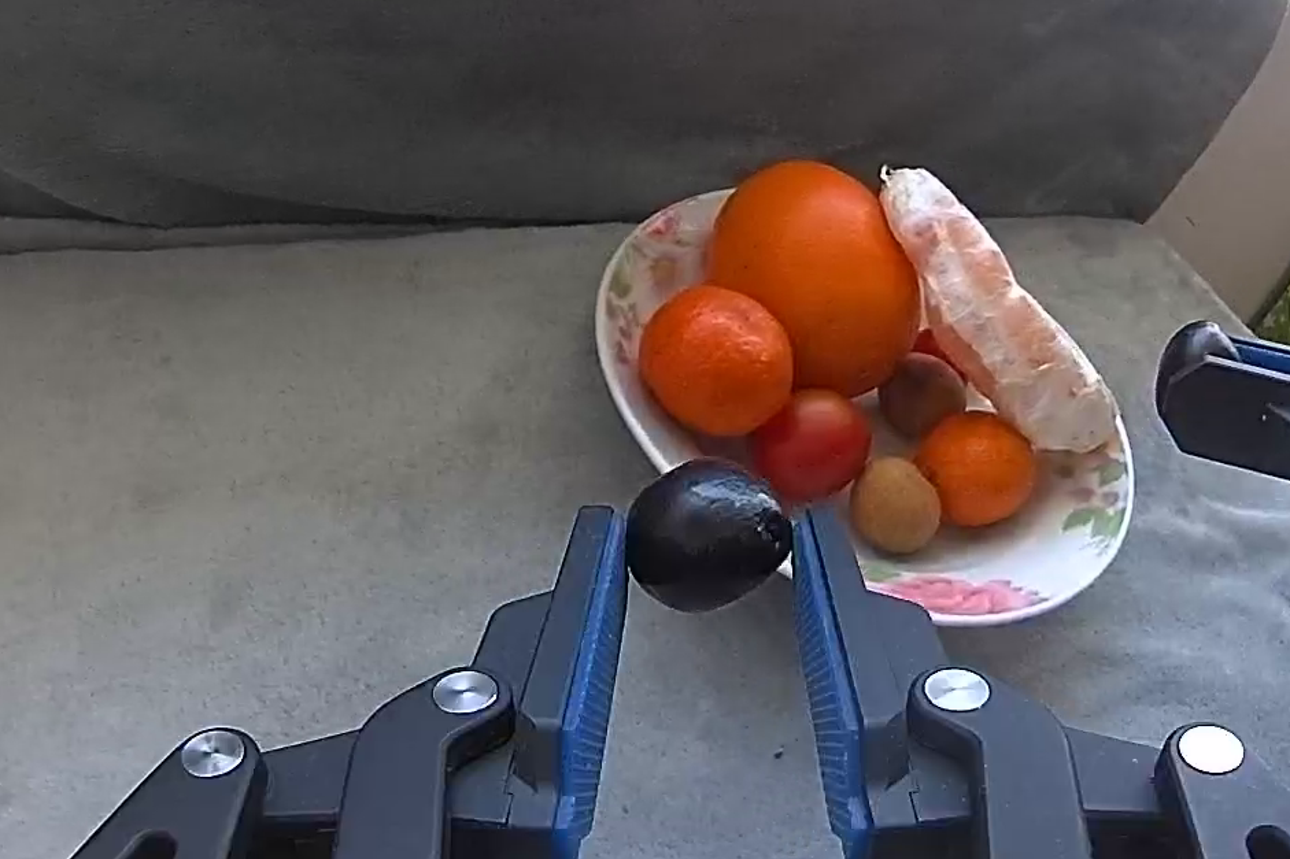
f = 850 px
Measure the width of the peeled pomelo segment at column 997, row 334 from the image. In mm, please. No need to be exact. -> 29 millimeters.
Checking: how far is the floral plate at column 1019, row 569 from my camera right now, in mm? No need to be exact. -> 218 millimeters.
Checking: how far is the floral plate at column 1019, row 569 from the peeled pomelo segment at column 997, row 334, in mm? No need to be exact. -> 66 millimeters.
